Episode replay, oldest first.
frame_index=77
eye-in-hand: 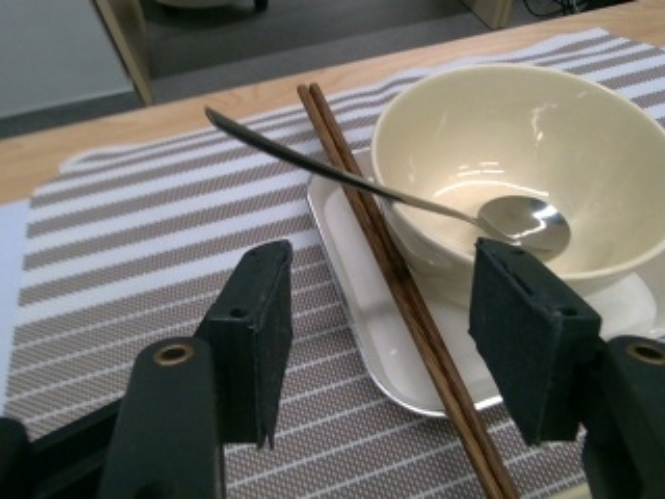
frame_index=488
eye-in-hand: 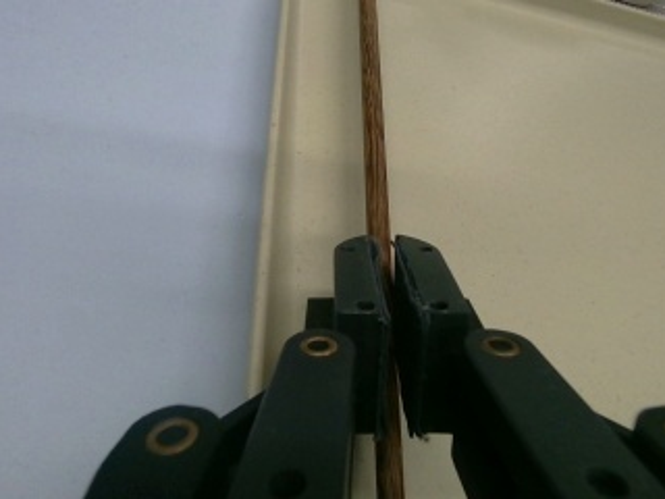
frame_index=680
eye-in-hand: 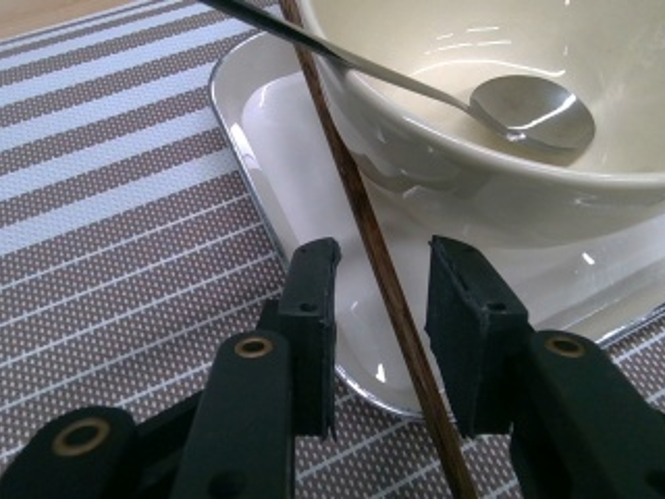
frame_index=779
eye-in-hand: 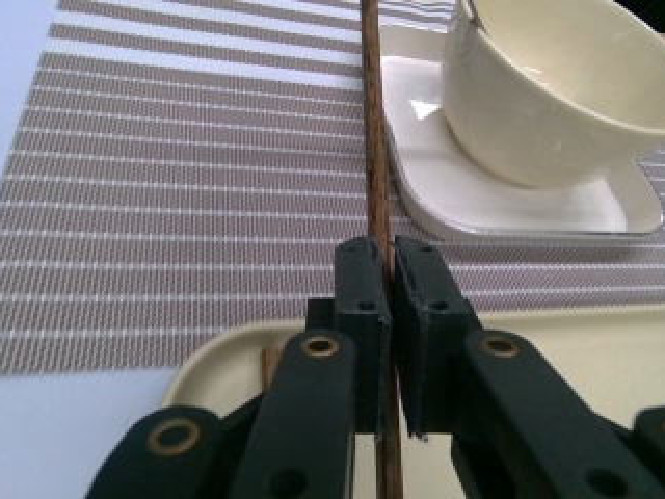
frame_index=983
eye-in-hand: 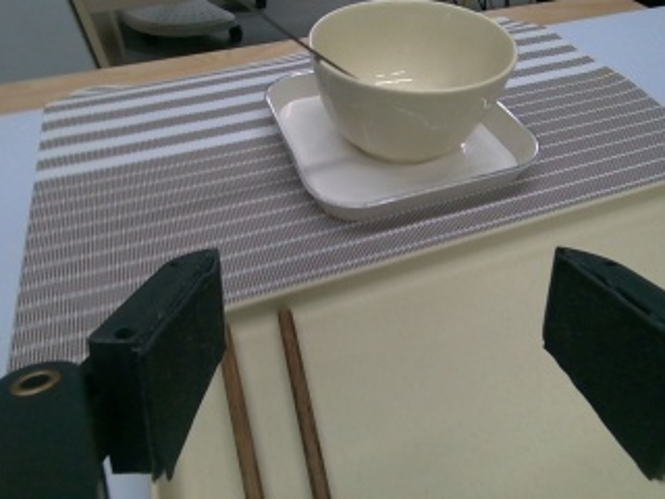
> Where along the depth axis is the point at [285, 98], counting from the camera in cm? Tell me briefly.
Approximately 33.5 centimetres.
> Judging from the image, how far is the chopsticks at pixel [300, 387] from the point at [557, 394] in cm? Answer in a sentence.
The distance is about 10.9 centimetres.
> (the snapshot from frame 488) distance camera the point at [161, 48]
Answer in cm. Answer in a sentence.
It's roughly 15.4 centimetres from the lens.
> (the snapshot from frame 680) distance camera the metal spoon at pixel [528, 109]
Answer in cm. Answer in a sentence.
The camera is 15.2 centimetres from the metal spoon at pixel [528, 109].
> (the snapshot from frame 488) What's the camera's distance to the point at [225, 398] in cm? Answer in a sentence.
That's 9.9 centimetres.
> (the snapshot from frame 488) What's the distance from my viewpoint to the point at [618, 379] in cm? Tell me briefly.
Depth: 12.9 centimetres.
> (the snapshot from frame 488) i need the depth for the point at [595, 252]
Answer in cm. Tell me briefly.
About 15.2 centimetres from the camera.
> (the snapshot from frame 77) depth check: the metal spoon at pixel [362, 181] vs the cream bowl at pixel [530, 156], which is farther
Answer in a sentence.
The cream bowl is more distant.
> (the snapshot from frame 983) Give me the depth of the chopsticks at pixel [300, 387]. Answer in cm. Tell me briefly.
Roughly 18.9 centimetres from the viewpoint.
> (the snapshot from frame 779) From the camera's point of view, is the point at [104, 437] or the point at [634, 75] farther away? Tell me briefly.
Farther: the point at [634, 75]
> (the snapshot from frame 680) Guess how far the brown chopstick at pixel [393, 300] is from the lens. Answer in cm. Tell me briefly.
10.4 centimetres from the camera.
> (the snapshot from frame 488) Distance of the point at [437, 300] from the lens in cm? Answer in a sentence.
Its depth is about 7.8 centimetres.
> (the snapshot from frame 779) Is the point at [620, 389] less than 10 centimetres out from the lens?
no
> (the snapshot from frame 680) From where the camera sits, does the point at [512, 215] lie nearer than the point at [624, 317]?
yes
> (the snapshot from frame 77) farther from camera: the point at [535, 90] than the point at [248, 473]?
yes
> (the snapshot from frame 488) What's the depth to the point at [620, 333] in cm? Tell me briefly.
About 13.8 centimetres.
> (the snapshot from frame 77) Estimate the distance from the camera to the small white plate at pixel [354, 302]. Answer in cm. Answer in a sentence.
It's roughly 21.4 centimetres from the lens.
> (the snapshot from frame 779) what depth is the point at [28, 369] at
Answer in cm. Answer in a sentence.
The point at [28, 369] sits about 13.7 centimetres away.
